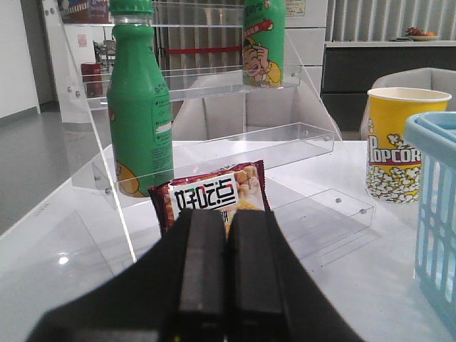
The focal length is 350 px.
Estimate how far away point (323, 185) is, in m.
0.66
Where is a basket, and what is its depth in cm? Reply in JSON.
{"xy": [434, 206], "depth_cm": 34.0}
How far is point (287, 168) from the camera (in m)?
0.75
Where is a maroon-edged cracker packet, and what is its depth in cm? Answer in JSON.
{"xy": [214, 196], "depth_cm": 37.4}
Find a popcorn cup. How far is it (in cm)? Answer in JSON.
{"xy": [392, 146], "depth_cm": 55.5}
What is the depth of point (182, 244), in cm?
9.2
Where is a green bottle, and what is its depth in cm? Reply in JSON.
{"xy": [139, 115], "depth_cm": 35.6}
